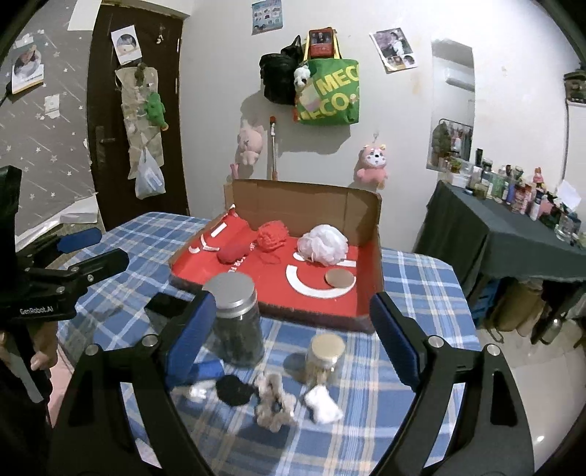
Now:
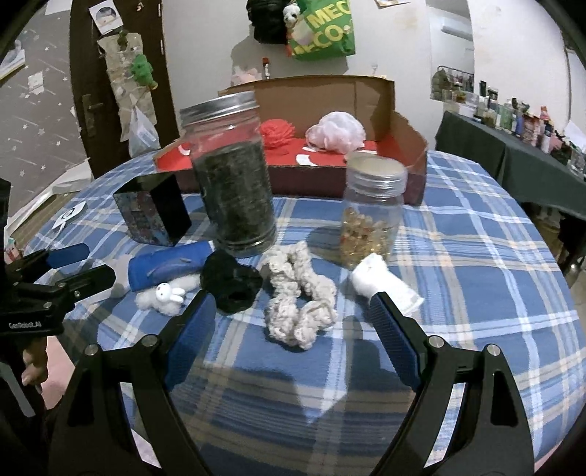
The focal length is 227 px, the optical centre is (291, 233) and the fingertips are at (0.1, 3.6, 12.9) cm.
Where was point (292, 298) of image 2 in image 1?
[270, 406]
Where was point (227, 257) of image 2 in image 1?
[234, 379]
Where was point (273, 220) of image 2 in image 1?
[262, 345]
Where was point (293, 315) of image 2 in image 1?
[269, 417]
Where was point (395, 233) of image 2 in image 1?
[343, 363]
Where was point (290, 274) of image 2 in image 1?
[270, 393]
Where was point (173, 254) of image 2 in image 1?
[197, 369]
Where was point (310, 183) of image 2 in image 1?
[291, 316]
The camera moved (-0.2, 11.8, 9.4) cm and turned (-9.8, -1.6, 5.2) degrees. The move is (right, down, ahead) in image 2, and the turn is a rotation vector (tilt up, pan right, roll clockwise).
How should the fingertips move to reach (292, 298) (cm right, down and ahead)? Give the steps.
In image 1: (270, 406)
Lens distortion: too large to triangulate
Depth ≈ 13.5 cm
Right of the camera = (x − centre x) × depth ÷ focal length = (292 − 291) × 13.5 ÷ 227 = 0.1 cm
Down from the camera = (y − centre y) × depth ÷ focal length = (298 − 233) × 13.5 ÷ 227 = 3.9 cm
From the fingertips = (right, down, depth) − fingertips = (0.1, 3.9, 13.5) − (0.1, 3.6, 12.9) = (0.0, 0.3, 0.6) cm
Between the fingers? yes
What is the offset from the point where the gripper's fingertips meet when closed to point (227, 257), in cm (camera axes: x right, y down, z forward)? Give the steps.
In image 1: (234, 379)
Lens distortion: too large to triangulate
Depth ≈ 15.1 cm
Right of the camera ≈ -4.4 cm
Down from the camera ≈ 1.7 cm
From the fingertips = (right, down, depth) − fingertips = (-4.4, 1.7, 15.1) − (0.1, 3.6, 12.9) = (-4.5, -1.9, 2.2) cm
Between the fingers? no
